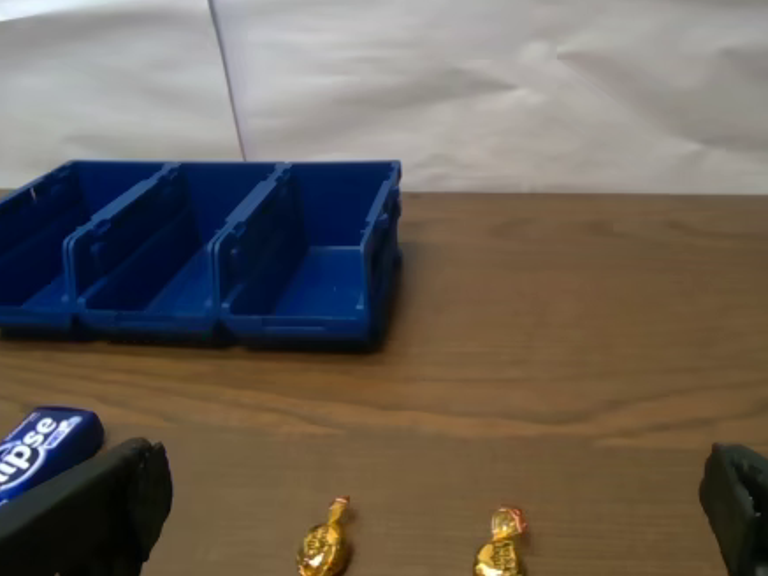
- Give the horizontal offset in the image from the fingertips to the gold candy at <326, 550>.
[A] left: 5.4 centimeters
[B] right: 5.4 centimeters
- A
- Tell me whether the blue mint pack sits left of the fingers.
[A] Yes
[B] No
- A
- Does the TCP fall short of the blue mint pack after 20 centimeters along its heading?
[A] Yes
[B] No
- B
- If the hand keeps moving straight where it points, how far until the fingertips are level with the gold candy at <326, 550>?
[A] 4.7 centimeters
[B] 9.2 centimeters
[C] 1.2 centimeters
[D] 2.4 centimeters
- B
